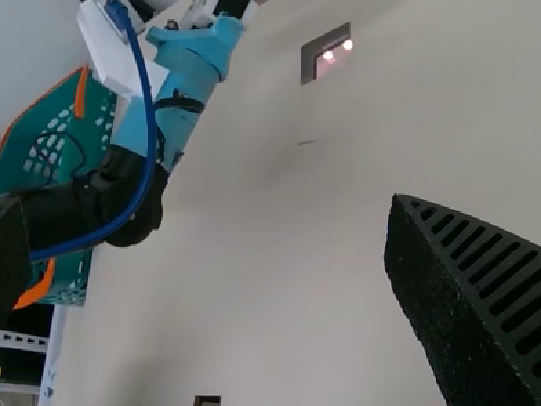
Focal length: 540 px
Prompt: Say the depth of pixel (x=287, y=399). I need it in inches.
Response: Depth: 18.3 inches.

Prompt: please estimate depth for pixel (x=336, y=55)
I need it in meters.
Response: About 0.560 meters.

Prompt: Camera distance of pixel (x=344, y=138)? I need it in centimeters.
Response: It's about 51.8 centimeters away.

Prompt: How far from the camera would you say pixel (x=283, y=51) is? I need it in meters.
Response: It's 0.615 meters away.

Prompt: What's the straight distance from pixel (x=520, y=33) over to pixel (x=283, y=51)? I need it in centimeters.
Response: Around 25.9 centimeters.

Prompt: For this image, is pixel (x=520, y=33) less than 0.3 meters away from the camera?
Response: nope

